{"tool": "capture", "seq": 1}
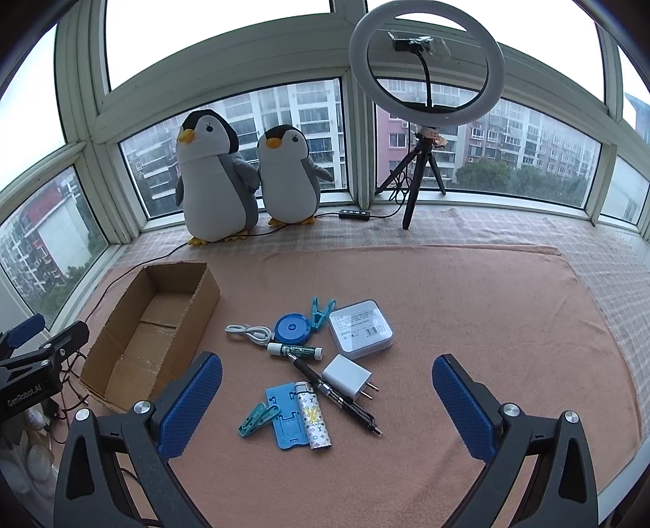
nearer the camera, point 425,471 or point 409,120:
point 425,471
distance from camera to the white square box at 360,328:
305 mm
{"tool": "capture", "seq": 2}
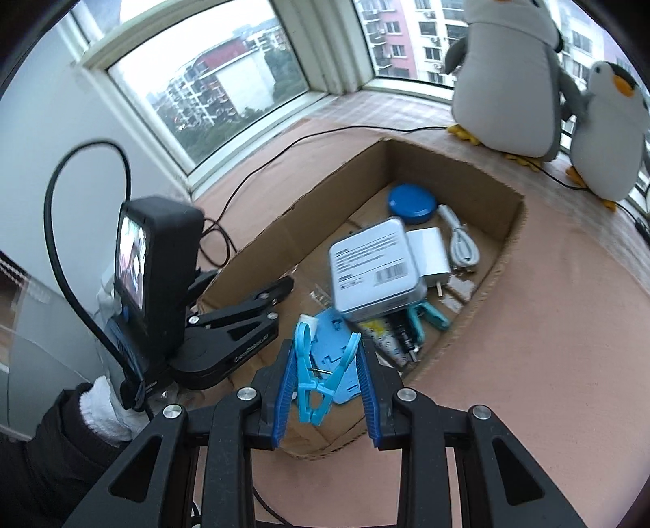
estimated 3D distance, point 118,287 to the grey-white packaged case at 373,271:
182 mm
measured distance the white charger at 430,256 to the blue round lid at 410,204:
72 mm
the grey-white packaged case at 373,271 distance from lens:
182 mm
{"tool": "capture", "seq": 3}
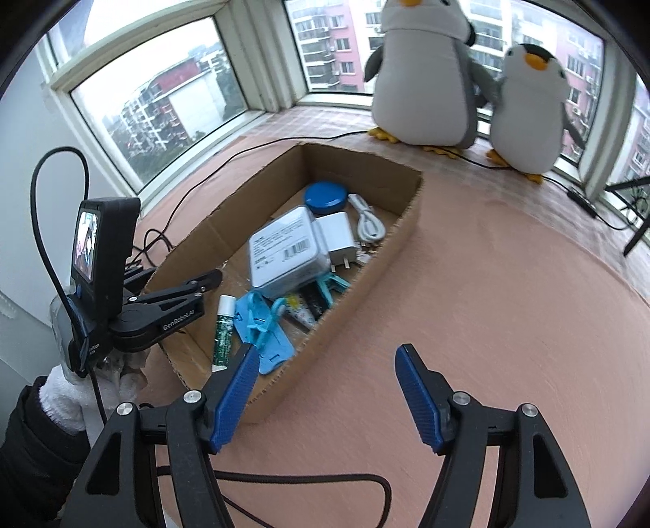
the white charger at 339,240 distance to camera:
225 mm
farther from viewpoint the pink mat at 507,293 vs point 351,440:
the pink mat at 507,293
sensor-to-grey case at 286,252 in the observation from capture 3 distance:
206 mm
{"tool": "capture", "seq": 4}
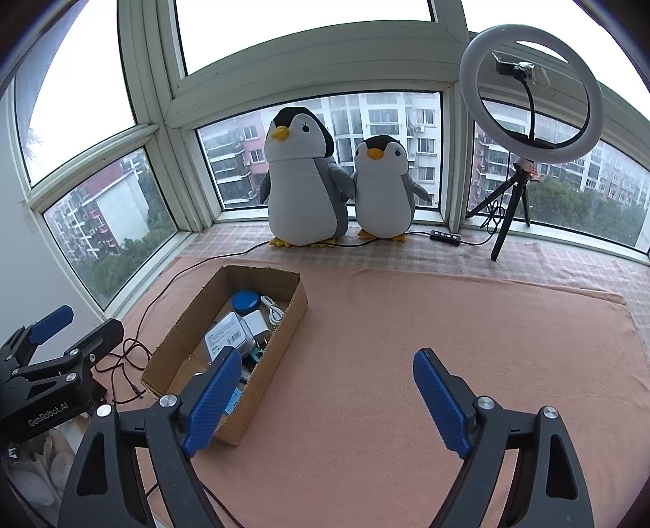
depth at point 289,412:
286 mm
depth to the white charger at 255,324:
363 mm
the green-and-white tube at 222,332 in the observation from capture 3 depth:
203 mm
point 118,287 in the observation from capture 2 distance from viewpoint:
125 mm
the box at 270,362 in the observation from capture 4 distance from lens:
309 mm
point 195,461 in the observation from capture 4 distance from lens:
236 mm
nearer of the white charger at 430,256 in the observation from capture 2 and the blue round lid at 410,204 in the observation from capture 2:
the white charger
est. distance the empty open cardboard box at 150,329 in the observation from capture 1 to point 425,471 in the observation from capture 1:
452 mm
